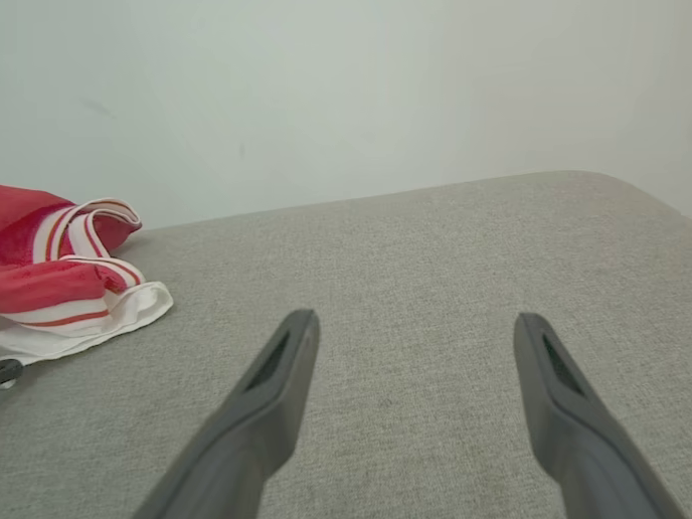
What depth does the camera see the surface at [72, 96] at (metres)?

0.668 meters.

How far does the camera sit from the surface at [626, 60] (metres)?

0.665 meters.

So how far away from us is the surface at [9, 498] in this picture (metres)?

0.224 meters.

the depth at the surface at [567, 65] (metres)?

0.666 meters.

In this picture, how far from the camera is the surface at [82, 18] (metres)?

0.624 meters.

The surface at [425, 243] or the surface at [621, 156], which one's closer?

The surface at [425, 243].

